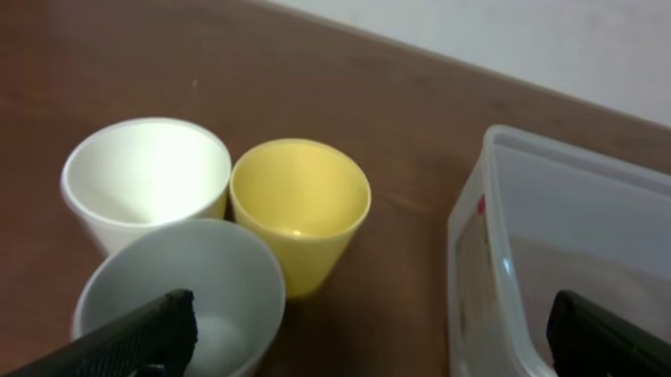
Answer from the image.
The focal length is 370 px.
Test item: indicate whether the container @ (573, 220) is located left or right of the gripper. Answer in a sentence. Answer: To center on the container @ (573, 220), the arm must translate right.
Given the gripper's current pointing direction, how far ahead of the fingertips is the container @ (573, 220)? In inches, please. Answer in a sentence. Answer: The remaining forward travel before the fingers are even with the container @ (573, 220) is 8.3 in.
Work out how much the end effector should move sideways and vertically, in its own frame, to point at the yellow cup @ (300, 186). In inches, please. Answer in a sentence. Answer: To center the yellow cup @ (300, 186) on the tool axis, the gripper moves 1.8 in left and 1.6 in down.
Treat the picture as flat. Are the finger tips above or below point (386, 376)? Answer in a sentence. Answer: In the picture, the finger tips are above point (386, 376).
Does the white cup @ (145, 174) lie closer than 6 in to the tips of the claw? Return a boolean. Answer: False
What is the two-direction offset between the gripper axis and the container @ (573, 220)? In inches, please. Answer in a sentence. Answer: The sideways and vertical offset from the gripper's axis to the container @ (573, 220) is 7.2 in right and 4.0 in down.
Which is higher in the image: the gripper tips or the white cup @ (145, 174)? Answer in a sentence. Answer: In the image, the white cup @ (145, 174) appears higher than the gripper tips.
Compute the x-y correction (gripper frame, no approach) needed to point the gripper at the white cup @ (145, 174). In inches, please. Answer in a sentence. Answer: Aligning the claw with the white cup @ (145, 174) in the gripper's own frame takes 5.4 in left and 0.9 in down.
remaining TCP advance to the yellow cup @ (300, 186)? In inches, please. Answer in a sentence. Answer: The remaining forward travel before the fingers are even with the yellow cup @ (300, 186) is 6.2 in.
